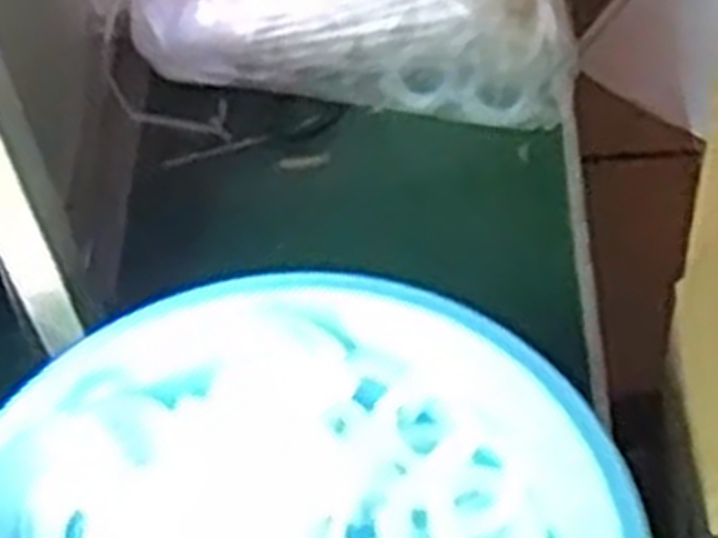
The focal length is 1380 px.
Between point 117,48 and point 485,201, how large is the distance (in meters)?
0.306

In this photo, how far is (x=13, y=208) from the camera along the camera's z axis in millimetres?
775

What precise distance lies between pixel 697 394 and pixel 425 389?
0.157m

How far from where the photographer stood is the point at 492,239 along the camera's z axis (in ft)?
3.362

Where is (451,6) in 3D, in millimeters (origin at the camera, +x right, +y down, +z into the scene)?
(68, -193, 1005)

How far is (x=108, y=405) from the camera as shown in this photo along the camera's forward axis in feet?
2.616

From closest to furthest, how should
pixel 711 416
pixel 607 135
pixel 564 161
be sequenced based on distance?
pixel 711 416 < pixel 564 161 < pixel 607 135

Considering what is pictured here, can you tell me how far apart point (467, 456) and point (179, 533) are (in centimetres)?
17.0

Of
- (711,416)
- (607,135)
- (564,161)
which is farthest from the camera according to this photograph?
(607,135)

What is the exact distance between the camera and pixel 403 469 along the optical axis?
81.9cm

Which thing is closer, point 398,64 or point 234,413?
point 234,413

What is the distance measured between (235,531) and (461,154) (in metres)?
0.358

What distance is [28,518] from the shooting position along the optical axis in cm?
78.5

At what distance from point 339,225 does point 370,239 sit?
26 millimetres

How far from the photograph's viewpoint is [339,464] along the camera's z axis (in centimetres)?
82.4

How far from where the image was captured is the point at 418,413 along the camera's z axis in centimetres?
82.7

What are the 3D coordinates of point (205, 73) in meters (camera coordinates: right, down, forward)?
(-0.120, -0.152, 1.071)

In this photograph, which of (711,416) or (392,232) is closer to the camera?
(711,416)

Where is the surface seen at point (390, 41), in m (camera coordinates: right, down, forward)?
(0.024, -0.173, 1.039)

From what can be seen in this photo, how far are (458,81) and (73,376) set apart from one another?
16.18 inches

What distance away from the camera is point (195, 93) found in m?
1.078

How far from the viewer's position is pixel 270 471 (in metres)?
0.821

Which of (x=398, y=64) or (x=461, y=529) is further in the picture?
(x=398, y=64)
